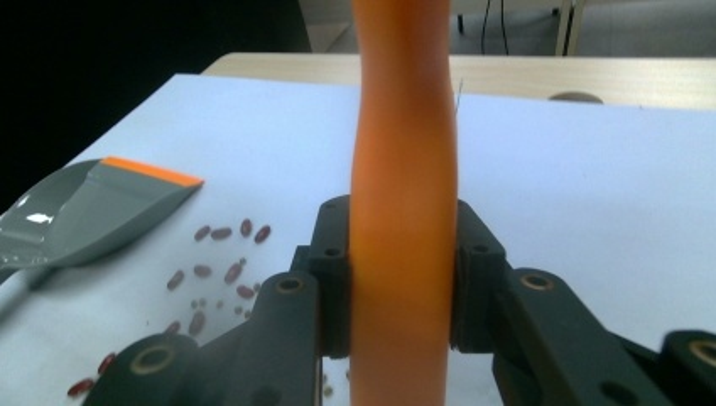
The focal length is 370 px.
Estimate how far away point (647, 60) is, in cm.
33.4
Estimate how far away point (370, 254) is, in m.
0.08
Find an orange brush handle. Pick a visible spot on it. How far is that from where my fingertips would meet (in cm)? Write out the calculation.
Where the fingertips would meet: pixel (386, 230), depth: about 11.2 cm
Orange brush handle: pixel (404, 181), depth: about 7.5 cm
Ahead = object depth - fingertip depth = 7.5 - 11.2 = -3.7 cm
Right of the fingertips: about 0.1 cm
Down from the fingertips: about -1.3 cm
Total distance = sqrt(ahead^2 + right^2 + down^2) = sqrt((-3.7)^2 + 0.1^2 + (-1.3)^2) = 3.9 cm
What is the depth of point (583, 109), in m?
0.29
